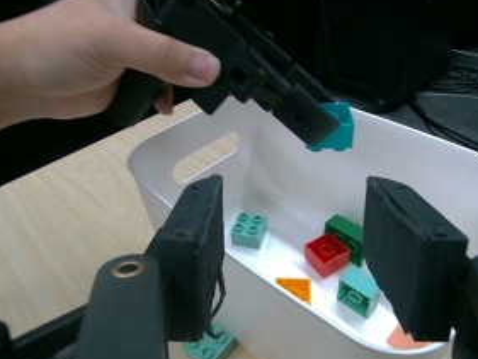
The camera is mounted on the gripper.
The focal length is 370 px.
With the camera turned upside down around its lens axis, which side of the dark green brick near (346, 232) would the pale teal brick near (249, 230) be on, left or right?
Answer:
right
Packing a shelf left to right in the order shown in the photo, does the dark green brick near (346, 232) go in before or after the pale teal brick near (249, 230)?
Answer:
after
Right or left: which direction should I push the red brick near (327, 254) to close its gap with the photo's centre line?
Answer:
left
